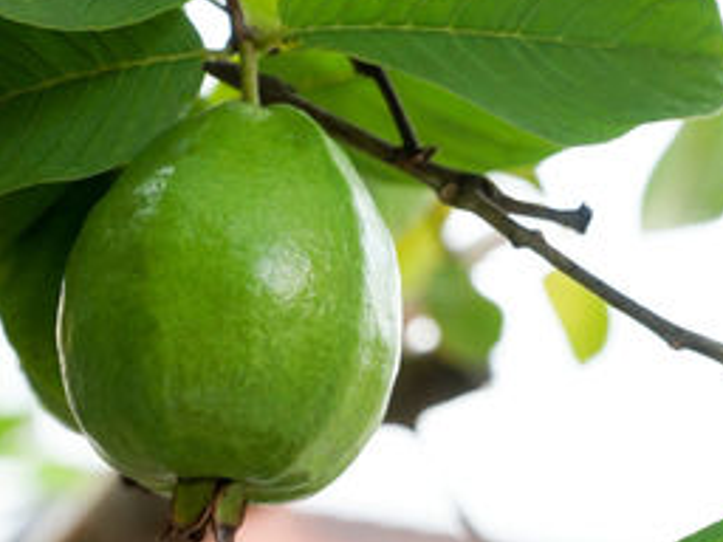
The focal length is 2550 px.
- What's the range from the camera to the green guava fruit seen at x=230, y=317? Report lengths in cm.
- 52.3 cm
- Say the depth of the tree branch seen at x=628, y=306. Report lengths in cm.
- 58.3 cm
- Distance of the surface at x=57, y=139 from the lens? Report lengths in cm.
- 56.3 cm
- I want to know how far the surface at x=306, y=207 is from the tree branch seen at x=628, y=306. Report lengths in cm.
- 8.2 cm
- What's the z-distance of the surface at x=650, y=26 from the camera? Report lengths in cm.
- 58.9 cm
